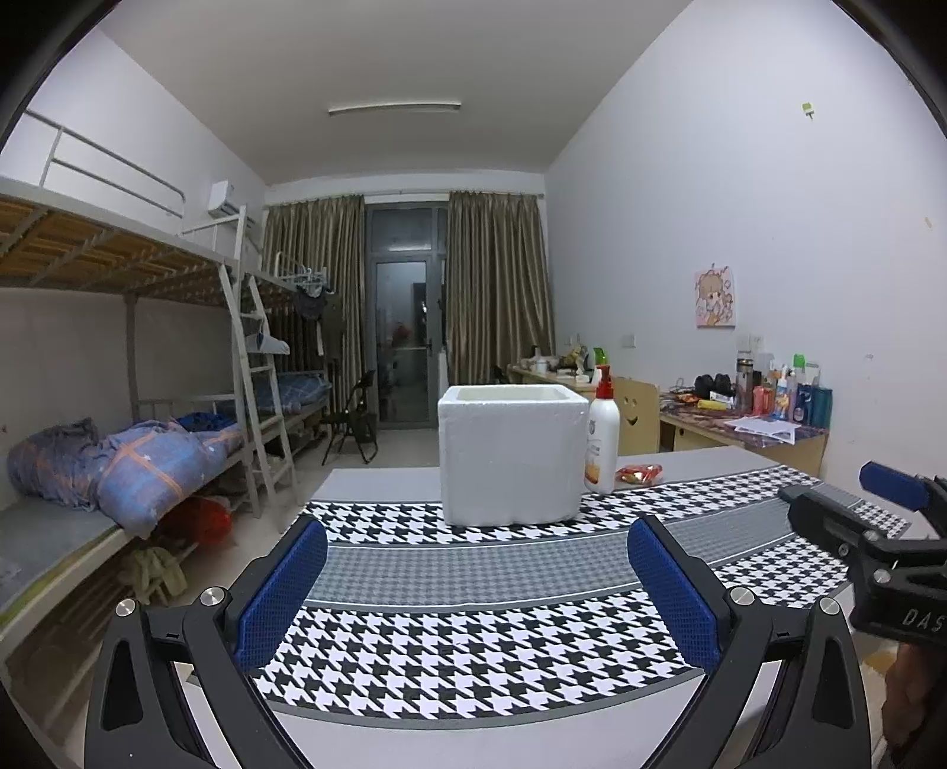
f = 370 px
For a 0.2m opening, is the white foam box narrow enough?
Yes
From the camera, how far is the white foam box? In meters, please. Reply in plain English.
0.415m from the camera.
